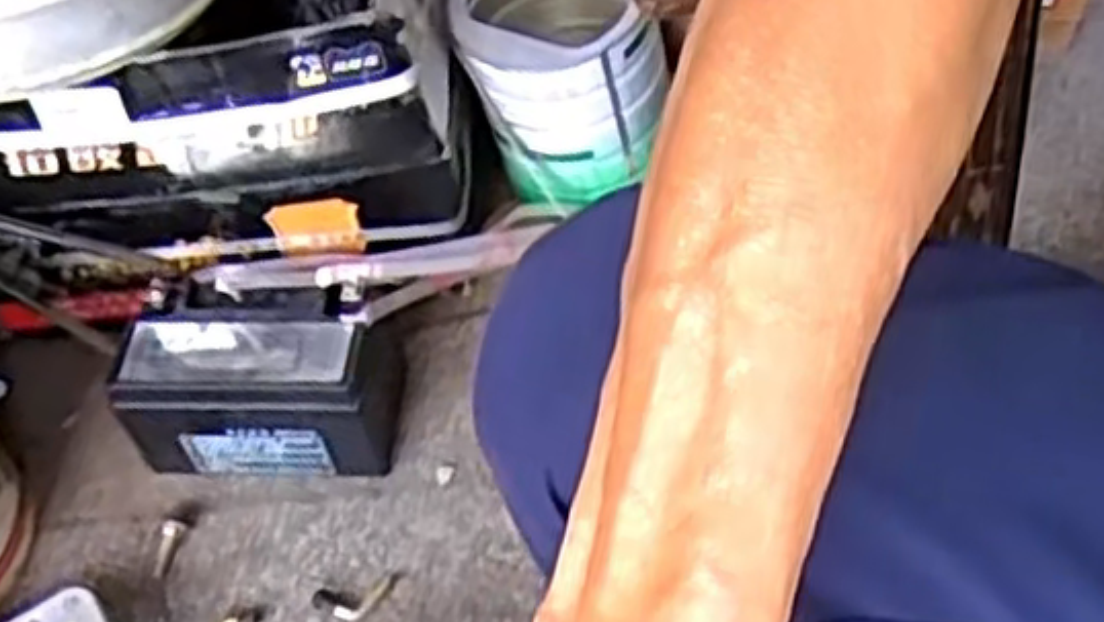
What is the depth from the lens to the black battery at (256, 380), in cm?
78.8
